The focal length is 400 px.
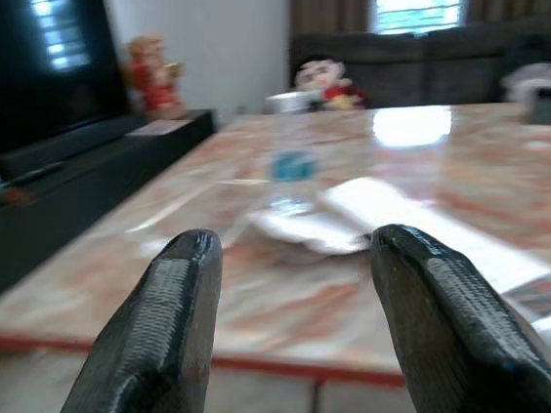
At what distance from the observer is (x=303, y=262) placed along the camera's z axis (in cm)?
37.2

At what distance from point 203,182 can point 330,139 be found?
1.038ft

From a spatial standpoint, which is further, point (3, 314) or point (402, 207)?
point (402, 207)

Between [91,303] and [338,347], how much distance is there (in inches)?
8.43

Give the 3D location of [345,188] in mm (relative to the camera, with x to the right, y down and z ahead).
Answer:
(84, -21, 481)

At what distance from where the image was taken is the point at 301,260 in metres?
0.374

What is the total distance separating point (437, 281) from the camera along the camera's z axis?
6.8 cm

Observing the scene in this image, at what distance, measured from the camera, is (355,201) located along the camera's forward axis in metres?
0.422

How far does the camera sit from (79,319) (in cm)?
31.9

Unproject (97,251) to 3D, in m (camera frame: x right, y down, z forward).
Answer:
(-0.193, 0.049, 0.423)

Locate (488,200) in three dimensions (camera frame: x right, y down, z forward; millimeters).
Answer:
(245, -7, 458)

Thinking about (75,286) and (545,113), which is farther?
(545,113)

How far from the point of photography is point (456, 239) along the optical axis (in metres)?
0.348

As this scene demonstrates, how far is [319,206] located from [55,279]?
0.927 ft

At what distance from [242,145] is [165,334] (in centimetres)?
77.6

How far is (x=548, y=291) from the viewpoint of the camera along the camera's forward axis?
0.263 meters

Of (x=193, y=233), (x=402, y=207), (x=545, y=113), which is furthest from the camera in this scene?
(x=545, y=113)

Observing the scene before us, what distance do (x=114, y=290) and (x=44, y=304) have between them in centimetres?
6.0

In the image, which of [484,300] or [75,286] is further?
[75,286]

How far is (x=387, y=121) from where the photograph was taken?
887mm

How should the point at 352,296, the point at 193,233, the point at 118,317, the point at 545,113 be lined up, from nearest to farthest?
1. the point at 118,317
2. the point at 193,233
3. the point at 352,296
4. the point at 545,113

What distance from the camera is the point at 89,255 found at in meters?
0.418
